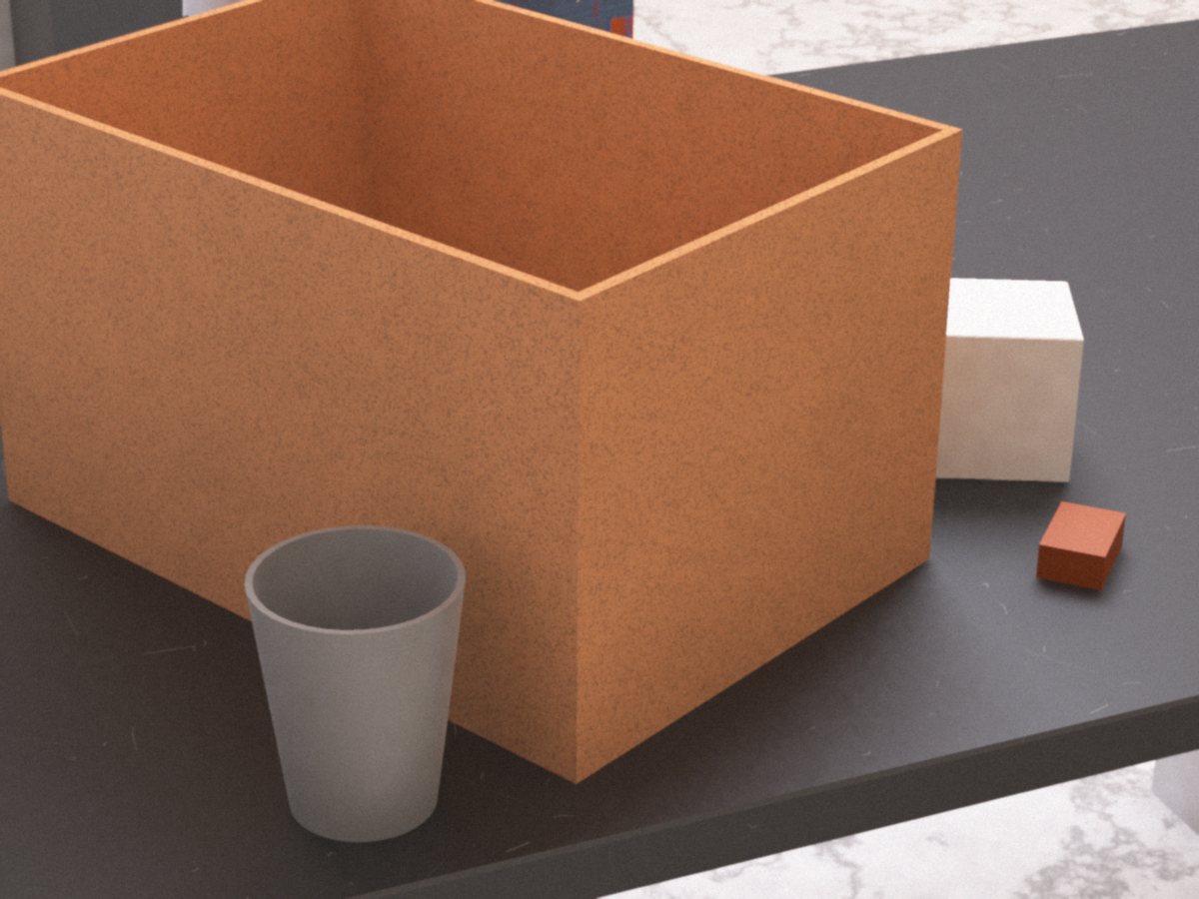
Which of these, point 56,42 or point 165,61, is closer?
point 165,61

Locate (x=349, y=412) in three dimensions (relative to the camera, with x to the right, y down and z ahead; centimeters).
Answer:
(-10.6, -1.6, 110.7)

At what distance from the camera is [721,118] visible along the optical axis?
49.28 inches

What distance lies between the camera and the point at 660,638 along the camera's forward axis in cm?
110.6

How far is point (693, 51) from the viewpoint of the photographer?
172.07 inches

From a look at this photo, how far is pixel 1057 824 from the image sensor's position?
2.37 m

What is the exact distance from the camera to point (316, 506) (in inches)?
45.06

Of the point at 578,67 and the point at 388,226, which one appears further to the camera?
the point at 578,67

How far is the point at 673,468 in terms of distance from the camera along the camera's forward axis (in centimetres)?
107.5

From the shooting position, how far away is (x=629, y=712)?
110.5cm

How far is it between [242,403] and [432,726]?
0.647 feet

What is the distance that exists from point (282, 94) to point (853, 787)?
1.648ft

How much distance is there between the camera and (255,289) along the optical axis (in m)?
1.12

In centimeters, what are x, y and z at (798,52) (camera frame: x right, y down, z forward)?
(33.4, -66.6, 437.2)

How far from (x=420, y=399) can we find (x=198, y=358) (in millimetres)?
141

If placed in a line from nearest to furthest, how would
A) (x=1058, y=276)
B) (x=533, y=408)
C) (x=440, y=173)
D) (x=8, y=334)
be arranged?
(x=533, y=408), (x=8, y=334), (x=440, y=173), (x=1058, y=276)

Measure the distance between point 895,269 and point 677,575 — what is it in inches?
6.95
